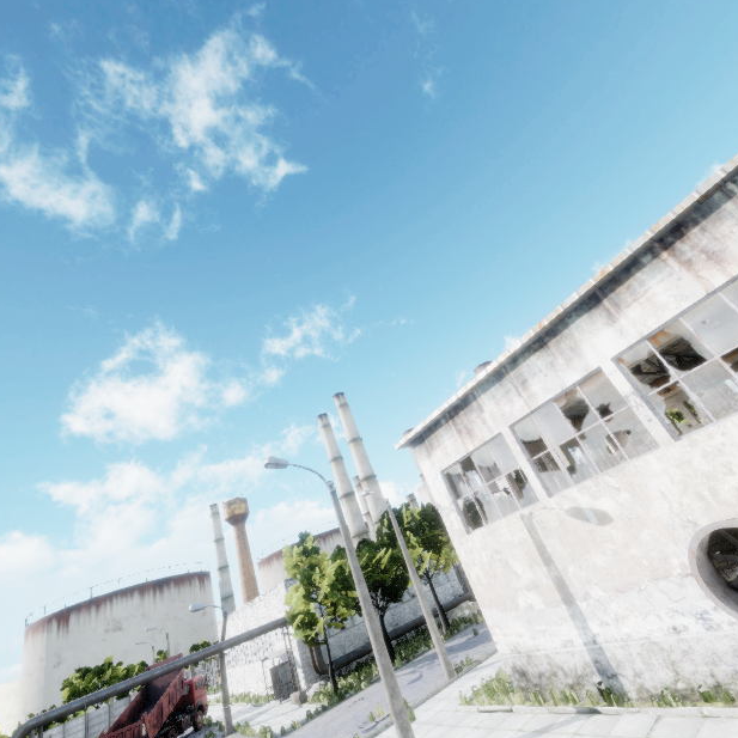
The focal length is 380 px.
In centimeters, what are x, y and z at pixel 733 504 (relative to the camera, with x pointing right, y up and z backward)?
(845, -314, -885)

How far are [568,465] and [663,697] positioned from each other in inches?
272

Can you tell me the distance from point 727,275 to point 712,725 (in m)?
10.0

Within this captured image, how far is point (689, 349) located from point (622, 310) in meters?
15.9

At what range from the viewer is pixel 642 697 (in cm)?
1032

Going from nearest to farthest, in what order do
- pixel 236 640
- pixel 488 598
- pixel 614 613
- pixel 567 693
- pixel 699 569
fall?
pixel 699 569 → pixel 614 613 → pixel 567 693 → pixel 488 598 → pixel 236 640

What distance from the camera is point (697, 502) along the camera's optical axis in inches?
369

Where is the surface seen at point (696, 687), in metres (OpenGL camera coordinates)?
(8.05, -7.83, -9.40)

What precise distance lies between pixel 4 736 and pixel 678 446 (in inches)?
3787

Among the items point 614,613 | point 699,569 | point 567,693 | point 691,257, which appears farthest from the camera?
point 567,693

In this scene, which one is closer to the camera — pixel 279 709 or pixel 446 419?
pixel 446 419

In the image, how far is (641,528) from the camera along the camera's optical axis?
10.3 metres

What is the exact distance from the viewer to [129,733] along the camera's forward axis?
25985mm

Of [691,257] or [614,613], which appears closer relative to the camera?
[691,257]

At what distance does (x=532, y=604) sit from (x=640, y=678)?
10.4ft

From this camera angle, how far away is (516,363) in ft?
44.1

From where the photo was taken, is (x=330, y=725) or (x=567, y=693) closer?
(x=567, y=693)

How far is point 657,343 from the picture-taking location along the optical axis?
1248cm

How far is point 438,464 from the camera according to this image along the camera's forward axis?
54.0 ft

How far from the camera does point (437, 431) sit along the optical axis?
651 inches

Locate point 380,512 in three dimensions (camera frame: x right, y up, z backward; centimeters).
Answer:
(172, -2024, -5377)

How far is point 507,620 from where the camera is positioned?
13.7 meters

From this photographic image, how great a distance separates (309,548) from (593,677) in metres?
21.2
